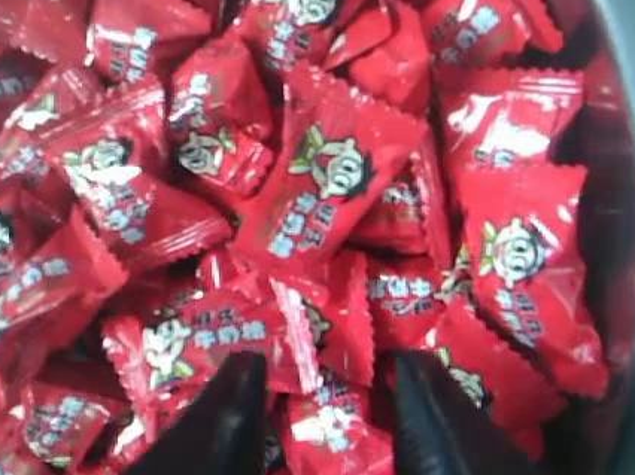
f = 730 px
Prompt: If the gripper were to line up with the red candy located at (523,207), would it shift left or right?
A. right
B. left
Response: A

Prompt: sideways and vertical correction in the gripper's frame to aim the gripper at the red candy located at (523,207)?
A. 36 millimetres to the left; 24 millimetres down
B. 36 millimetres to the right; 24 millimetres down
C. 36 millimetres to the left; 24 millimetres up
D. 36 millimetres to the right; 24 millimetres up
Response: D

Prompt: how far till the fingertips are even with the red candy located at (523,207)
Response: 26 millimetres.

